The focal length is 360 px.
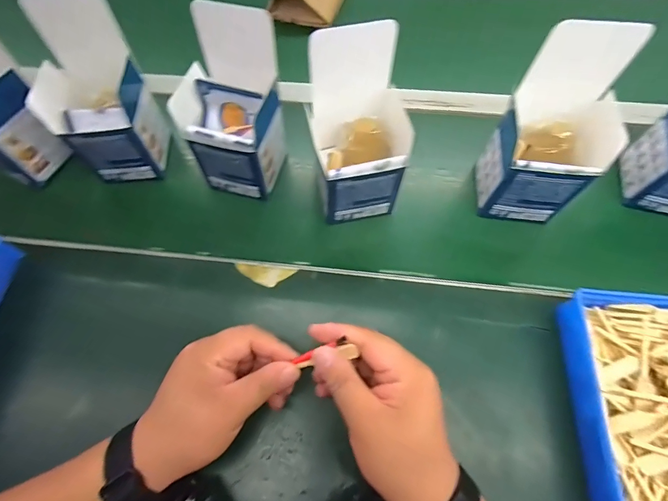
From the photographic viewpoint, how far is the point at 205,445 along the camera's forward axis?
256 mm

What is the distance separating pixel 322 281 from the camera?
15.72 inches

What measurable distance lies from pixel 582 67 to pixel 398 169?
0.187m

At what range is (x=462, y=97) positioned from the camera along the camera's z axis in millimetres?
529

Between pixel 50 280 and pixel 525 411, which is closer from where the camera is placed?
pixel 525 411

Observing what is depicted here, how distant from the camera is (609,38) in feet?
1.040

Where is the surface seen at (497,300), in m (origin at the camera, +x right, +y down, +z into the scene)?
(0.212, 0.065, 0.481)

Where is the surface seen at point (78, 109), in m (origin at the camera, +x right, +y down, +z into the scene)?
(-0.287, -0.157, 0.379)

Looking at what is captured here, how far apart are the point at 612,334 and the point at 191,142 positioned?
45.4cm

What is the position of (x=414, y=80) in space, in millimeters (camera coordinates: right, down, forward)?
(199, -425, 895)

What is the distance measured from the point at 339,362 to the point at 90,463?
209 mm

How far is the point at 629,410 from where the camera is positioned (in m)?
0.315

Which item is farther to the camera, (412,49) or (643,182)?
(412,49)

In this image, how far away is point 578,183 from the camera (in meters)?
0.361

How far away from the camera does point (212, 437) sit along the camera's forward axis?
0.257 meters

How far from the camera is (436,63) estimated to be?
0.868 meters

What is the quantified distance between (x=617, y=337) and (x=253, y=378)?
331 mm

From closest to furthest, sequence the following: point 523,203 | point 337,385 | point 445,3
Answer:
point 337,385 → point 523,203 → point 445,3

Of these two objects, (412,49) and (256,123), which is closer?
(256,123)

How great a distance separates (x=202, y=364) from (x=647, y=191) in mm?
502

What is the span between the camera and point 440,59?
2.827ft

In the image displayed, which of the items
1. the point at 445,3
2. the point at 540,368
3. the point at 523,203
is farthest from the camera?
the point at 445,3
